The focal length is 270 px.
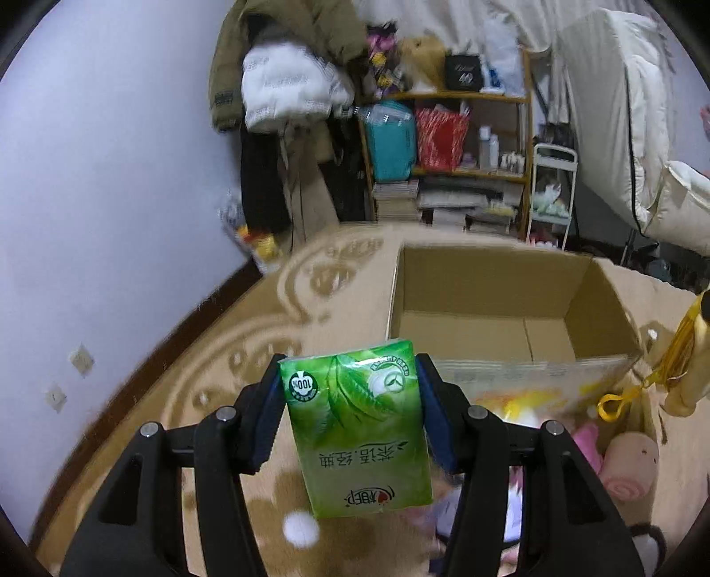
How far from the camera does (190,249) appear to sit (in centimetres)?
100.9

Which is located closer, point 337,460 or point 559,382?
point 337,460

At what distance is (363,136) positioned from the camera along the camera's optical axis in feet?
3.179

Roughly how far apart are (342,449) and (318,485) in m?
0.020

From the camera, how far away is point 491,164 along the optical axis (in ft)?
3.156

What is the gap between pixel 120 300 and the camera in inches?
29.89

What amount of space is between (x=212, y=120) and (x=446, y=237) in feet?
2.818

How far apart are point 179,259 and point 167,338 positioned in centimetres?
34.0

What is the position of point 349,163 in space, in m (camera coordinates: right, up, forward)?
(-0.010, 0.577, 1.161)

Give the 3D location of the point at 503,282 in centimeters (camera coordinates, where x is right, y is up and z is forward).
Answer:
(17.8, 0.8, 28.4)

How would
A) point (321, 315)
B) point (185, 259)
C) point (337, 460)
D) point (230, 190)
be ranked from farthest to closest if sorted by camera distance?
point (230, 190), point (185, 259), point (321, 315), point (337, 460)

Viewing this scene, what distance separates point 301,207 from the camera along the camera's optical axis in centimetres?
114.6

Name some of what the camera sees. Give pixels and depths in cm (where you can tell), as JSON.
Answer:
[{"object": "green tissue pack", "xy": [360, 435], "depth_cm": 8.9}, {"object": "yellow plush", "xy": [684, 369]}, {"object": "open cardboard box", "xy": [502, 329], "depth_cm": 31.1}]

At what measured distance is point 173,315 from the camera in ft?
3.263

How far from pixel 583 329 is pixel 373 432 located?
31.6 centimetres

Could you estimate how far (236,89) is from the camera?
2.239 feet

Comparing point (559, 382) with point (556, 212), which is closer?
point (559, 382)

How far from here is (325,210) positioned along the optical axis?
3.766 feet
